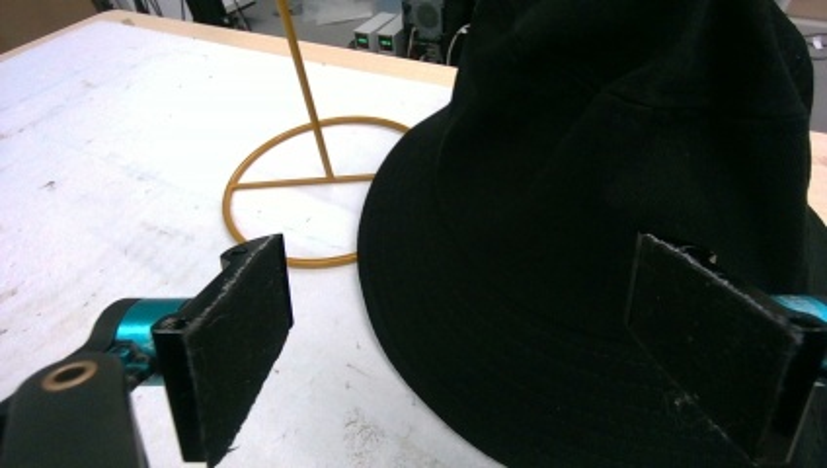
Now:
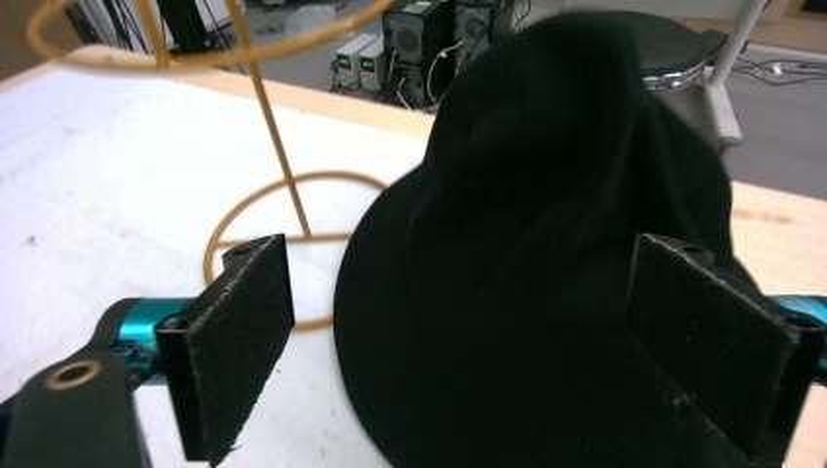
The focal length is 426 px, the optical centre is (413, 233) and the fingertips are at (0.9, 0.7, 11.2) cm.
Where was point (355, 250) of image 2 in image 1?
[378, 192]
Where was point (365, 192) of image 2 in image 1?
[388, 136]
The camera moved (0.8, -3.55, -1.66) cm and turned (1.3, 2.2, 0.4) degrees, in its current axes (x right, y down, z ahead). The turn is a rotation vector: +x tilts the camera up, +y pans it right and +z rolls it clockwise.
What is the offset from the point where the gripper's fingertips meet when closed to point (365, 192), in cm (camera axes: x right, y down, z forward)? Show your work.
Match in image 1: (388, 136)
Lens distortion: small
With the camera's turn undone = (388, 136) rotated by (-1.3, -2.2, -0.4) degrees = (371, 146)
Shift in y = 146 - 192 = -46 px
Pixels from centre = 146 - 233 = -87 px
Depth = (focal length × move down - pixels from centre × move ahead) / shift = (426 × (-3.55) - (-87) × (-1.66)) / (-46) = (-1512.3 - 144.42) / (-46) = -1656.72 / (-46) = 36.0 cm
Right of the camera = (x - centre x) × depth / focal length = (365 - 413) × 36.0 / 426 = -4.1 cm
Down from the camera = (y - centre y) × depth / focal length = (192 - 233) × 36.0 / 426 = -3.5 cm
From the fingertips = (right, down, depth) - fingertips = (-4.1, -3.5, 36.0) - (0.9, 0.7, 11.2) = (-5.0, -4.2, 24.8) cm
Would closing now pinch that exact spot? no
